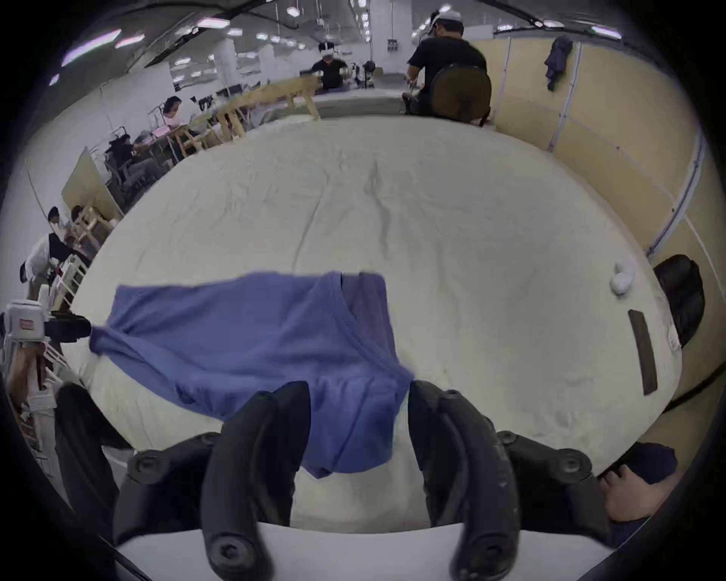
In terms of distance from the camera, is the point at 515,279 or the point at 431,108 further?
the point at 431,108

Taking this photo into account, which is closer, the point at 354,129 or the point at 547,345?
the point at 547,345

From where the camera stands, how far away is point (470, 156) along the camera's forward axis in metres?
0.46

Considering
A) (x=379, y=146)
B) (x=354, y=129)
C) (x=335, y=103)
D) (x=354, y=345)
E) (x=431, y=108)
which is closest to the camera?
(x=354, y=345)

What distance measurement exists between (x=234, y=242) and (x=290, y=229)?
0.323 feet

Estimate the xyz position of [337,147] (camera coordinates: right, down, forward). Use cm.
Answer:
(-7.0, -38.6, 49.1)

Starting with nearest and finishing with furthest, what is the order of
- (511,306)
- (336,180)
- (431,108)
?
(511,306) < (336,180) < (431,108)

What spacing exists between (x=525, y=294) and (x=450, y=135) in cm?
64.3

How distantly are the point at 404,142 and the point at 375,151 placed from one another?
0.12 metres

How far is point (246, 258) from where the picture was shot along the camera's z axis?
27.4 centimetres

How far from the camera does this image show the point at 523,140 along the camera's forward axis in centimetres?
114.6

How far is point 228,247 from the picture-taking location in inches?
11.50

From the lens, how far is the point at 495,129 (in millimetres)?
1458

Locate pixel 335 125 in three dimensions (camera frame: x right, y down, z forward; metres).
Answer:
(-0.106, -0.632, 0.657)

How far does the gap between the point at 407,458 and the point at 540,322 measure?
0.21 meters

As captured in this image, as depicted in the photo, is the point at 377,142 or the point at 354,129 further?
the point at 354,129

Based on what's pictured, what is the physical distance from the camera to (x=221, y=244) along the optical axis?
0.979 ft

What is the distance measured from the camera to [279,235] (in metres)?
0.29

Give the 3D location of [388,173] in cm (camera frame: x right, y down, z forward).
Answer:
(5.1, -23.3, 38.3)

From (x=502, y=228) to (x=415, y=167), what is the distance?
22.7cm

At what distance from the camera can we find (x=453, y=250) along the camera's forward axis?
26.0 cm

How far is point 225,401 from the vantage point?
0.14 meters

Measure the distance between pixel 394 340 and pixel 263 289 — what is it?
0.14 meters
